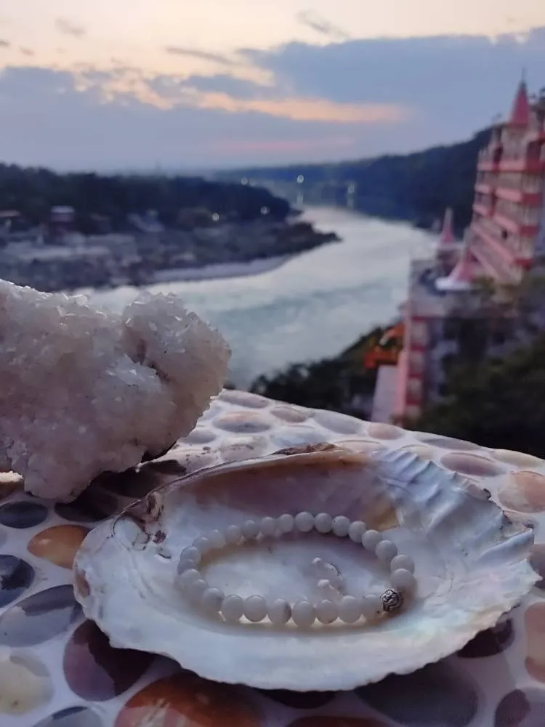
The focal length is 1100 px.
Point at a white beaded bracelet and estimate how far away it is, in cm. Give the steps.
Position in the image: (299, 608)
Edge pixels: (176, 573), (414, 577)
Span in the image = √((414 − 176)² + (577 − 573)²) = 238 px
Physical span ≈ 7.0 cm
Distance = focal length × physical span ÷ span in the image = 1100 × 7.0 ÷ 238 = 32.4 cm
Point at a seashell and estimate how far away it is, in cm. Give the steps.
Position in the image: (285, 568)
Edge pixels: (78, 583), (528, 554)
Span in the image = √((528 − 78)² + (583 − 554)²) = 451 px
Physical span ≈ 13.6 cm
Distance = focal length × physical span ÷ span in the image = 1100 × 13.6 ÷ 451 = 33.2 cm
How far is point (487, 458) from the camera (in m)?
0.396
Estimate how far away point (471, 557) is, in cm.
33.1
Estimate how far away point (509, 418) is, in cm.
49.9
